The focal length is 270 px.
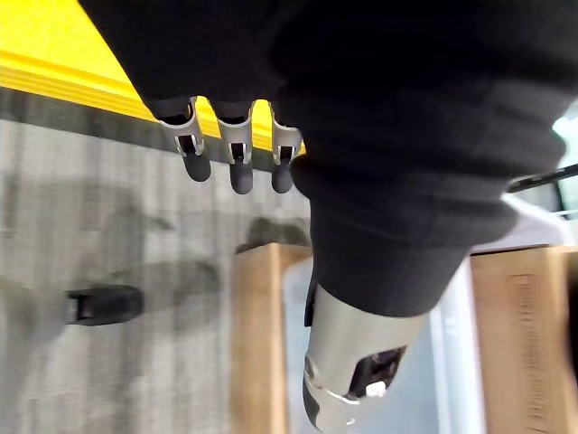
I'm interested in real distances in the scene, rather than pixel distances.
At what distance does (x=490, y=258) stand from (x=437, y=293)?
190 mm

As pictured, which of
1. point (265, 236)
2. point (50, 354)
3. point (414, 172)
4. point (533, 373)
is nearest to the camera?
point (414, 172)

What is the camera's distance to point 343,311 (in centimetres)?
8.3

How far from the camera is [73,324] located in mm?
457

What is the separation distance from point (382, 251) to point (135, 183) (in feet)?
2.005

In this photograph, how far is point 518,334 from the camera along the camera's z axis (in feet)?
0.694

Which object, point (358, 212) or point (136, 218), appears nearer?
point (358, 212)

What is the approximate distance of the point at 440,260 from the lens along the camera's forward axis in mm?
69

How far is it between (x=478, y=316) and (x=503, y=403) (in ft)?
0.218

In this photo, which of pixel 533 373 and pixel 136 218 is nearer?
pixel 533 373

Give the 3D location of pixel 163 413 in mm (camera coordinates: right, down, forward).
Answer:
(-245, 350, 509)

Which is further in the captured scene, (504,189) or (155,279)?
(155,279)

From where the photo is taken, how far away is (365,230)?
6.3 cm

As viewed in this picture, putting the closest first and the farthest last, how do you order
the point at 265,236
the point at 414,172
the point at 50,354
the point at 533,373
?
the point at 414,172, the point at 533,373, the point at 50,354, the point at 265,236

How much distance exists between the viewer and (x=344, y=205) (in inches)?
2.48

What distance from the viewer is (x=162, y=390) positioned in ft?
1.688

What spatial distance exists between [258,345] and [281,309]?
10.1 centimetres

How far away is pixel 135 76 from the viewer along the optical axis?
0.274 ft

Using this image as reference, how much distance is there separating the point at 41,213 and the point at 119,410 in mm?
366

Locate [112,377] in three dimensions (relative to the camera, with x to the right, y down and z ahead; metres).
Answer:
(-0.320, 0.265, 0.478)

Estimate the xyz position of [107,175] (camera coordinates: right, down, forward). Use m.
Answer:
(-0.368, -0.098, 0.534)

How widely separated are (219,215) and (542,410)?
1.961 ft

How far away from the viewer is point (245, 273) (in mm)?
598
